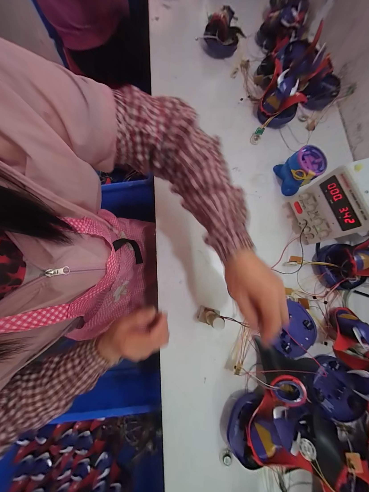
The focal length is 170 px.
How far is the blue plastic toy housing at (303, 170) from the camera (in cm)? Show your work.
Edge pixels: (280, 189), (326, 158)
Real size ≈ 14.5 cm
Size in the image = √((326 - 280)² + (189 - 158)²) = 55 px
Distance from the camera = focal length × real size / size in the image = 170 × 14.5 / 55 = 44.8 cm
